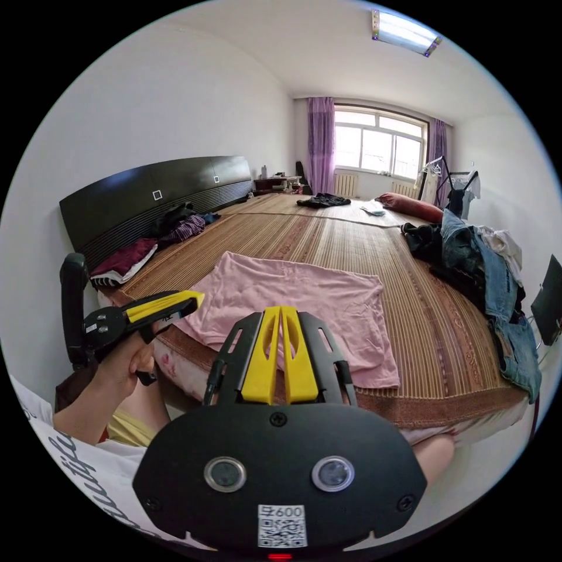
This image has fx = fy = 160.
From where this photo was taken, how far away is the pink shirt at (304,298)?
1.19m.
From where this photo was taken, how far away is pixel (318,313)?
1.07m.
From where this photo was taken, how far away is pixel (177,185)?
2.75m.
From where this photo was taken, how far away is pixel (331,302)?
1.14m.
